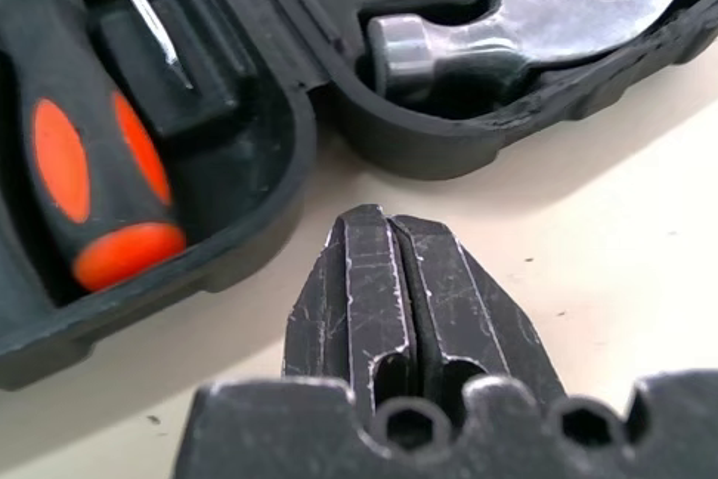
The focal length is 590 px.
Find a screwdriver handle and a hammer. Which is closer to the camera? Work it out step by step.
Screwdriver handle: at (86, 178), depth ≈ 11.8 cm
Hammer: at (529, 15), depth ≈ 15.3 cm
Comparison: 11.8 < 15.3
Closer to the camera: screwdriver handle
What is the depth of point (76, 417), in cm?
11.7
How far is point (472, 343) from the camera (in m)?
0.066
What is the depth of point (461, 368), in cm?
6.4
